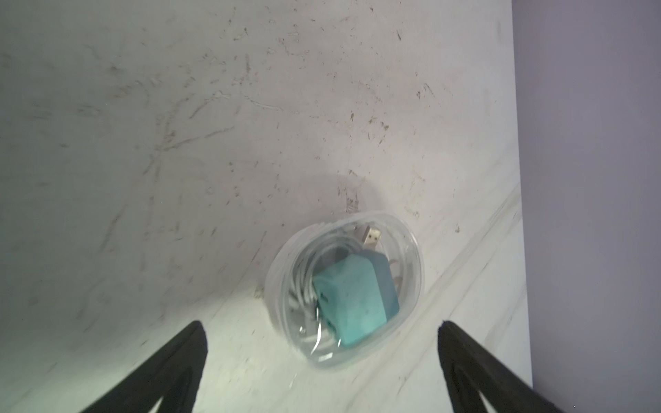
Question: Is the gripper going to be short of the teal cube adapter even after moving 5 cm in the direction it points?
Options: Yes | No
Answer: No

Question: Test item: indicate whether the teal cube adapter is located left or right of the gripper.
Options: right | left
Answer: right

